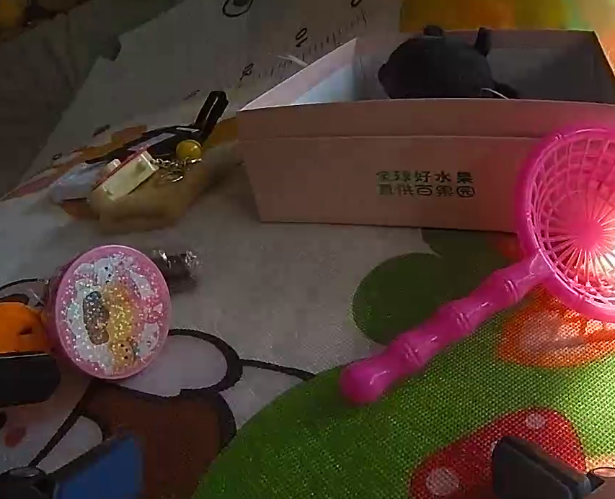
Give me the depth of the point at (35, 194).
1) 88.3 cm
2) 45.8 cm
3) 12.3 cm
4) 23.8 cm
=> 2) 45.8 cm
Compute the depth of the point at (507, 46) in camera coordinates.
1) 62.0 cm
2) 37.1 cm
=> 2) 37.1 cm
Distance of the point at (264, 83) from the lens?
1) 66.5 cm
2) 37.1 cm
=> 1) 66.5 cm
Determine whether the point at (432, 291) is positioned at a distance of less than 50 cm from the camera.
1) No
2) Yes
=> 2) Yes
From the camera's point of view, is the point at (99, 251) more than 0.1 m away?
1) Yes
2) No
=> 1) Yes
